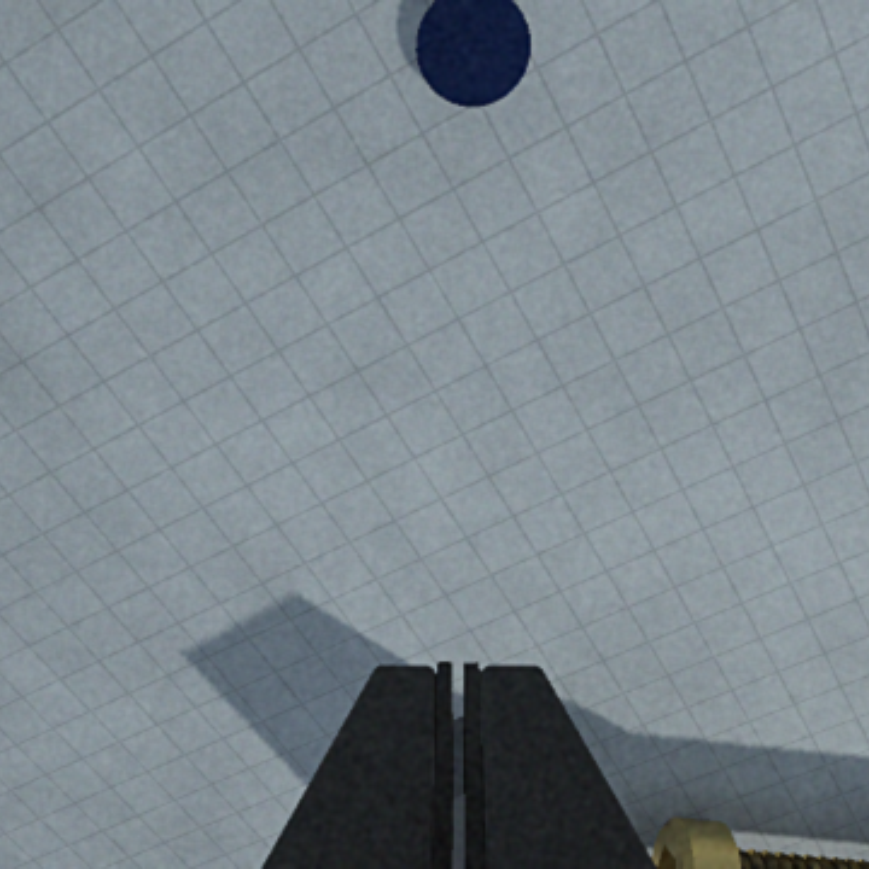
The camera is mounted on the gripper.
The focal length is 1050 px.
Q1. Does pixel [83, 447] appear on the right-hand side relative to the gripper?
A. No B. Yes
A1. A. No

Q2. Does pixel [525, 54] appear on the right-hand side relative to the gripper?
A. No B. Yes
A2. B. Yes

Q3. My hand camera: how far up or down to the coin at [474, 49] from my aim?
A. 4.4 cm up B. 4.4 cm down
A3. A. 4.4 cm up

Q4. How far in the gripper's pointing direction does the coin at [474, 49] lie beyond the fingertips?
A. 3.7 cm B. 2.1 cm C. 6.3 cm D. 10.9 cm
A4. D. 10.9 cm

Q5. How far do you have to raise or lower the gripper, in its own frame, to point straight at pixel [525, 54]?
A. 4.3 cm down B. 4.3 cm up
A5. B. 4.3 cm up

